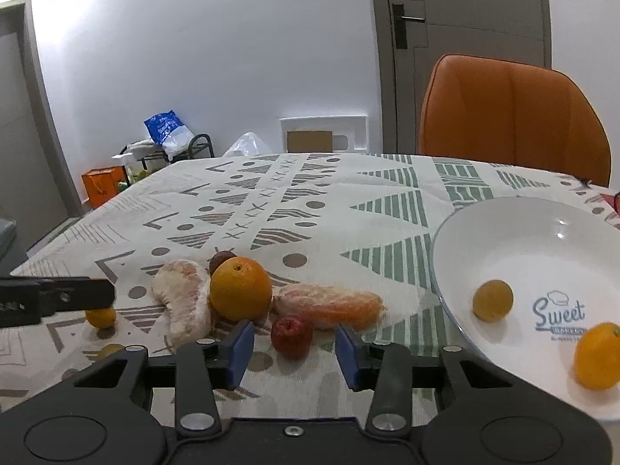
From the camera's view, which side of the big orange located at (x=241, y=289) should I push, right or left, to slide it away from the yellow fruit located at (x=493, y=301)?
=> right
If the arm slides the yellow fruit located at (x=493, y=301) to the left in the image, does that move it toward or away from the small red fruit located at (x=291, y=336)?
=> toward
